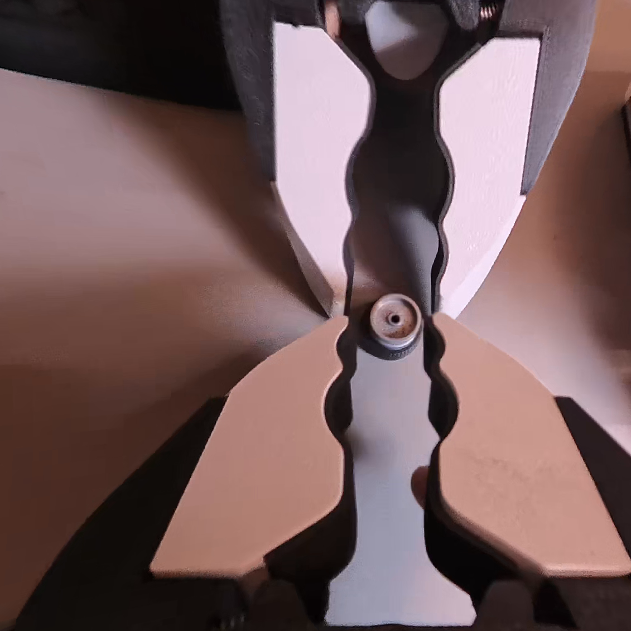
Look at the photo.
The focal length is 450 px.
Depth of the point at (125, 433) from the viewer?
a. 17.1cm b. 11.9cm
a. 17.1cm

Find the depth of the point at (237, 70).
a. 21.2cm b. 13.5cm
b. 13.5cm

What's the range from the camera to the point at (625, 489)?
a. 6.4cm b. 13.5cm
a. 6.4cm

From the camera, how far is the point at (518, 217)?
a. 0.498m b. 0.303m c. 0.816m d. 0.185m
d. 0.185m

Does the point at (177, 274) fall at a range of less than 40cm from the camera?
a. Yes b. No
a. Yes

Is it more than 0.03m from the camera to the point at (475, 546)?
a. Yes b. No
a. Yes

